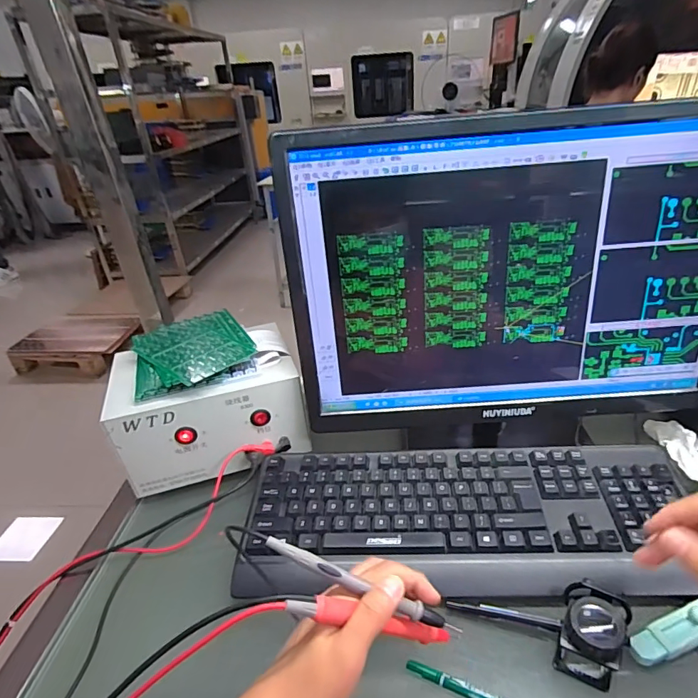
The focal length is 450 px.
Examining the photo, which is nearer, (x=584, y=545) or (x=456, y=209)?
(x=584, y=545)

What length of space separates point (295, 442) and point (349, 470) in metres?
0.093

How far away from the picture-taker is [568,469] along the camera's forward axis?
0.444 metres

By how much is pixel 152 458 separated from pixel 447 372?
0.433 m

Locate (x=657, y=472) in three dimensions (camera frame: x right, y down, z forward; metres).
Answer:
(0.312, 0.125, 0.429)

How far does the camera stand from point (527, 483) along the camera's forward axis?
43.6 centimetres

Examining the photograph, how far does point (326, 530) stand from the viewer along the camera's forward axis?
0.419 m

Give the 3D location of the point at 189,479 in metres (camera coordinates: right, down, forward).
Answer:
(-0.181, 0.152, 0.517)

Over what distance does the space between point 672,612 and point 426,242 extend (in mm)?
377

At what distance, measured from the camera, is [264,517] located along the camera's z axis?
17.29 inches

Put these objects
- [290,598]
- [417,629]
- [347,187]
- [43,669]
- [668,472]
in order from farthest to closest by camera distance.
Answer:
[347,187]
[668,472]
[43,669]
[417,629]
[290,598]

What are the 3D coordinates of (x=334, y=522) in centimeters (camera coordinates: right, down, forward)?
(-1.4, 16.9, 42.4)

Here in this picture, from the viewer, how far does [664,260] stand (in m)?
0.429

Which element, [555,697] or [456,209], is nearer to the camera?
[555,697]

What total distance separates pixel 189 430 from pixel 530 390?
37.4 cm

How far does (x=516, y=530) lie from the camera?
39.4cm

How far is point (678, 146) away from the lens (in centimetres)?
39.4

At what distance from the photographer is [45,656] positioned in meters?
0.366

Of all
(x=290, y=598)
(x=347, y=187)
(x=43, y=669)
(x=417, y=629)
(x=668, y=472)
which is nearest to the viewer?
(x=290, y=598)

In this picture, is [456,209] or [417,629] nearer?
[417,629]

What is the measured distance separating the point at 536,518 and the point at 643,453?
0.153 meters

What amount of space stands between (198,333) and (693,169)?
0.531 meters

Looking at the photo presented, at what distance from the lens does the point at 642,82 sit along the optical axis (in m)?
1.518
